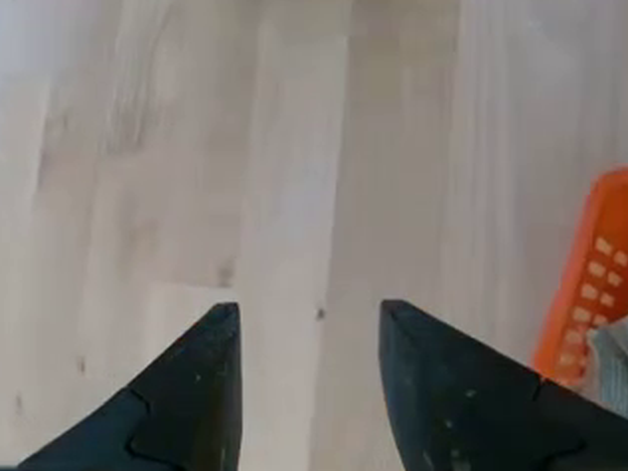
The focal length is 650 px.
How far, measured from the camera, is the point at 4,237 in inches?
14.37

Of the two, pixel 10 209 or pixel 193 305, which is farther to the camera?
pixel 10 209

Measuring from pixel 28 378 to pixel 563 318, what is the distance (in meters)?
0.279

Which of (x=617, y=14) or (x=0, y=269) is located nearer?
(x=617, y=14)

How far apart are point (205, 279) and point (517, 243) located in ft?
0.455

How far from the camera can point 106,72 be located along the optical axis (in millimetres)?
348

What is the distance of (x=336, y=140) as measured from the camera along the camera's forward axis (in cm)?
28.3

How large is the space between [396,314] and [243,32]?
9.58 inches

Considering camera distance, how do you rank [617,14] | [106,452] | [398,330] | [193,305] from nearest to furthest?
[106,452]
[398,330]
[617,14]
[193,305]

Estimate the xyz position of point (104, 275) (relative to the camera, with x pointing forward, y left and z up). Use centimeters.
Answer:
(32.9, 11.0, -2.1)

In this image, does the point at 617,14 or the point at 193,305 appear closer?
the point at 617,14

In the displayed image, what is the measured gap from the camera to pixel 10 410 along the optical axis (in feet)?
1.126

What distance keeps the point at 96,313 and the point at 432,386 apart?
0.274 meters

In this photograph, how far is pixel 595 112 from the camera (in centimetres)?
24.1

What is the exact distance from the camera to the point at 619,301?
0.224 metres

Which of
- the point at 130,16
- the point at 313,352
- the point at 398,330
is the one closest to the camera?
the point at 398,330

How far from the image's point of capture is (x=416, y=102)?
27.0 centimetres

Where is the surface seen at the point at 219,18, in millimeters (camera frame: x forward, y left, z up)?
(320, 48, 110)

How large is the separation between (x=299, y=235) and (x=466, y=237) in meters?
0.071

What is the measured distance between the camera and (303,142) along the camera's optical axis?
0.952 ft

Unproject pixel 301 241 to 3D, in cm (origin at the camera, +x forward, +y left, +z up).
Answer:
(28.4, 0.6, -0.2)

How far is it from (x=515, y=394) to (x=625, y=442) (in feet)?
0.040

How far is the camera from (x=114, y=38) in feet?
1.148
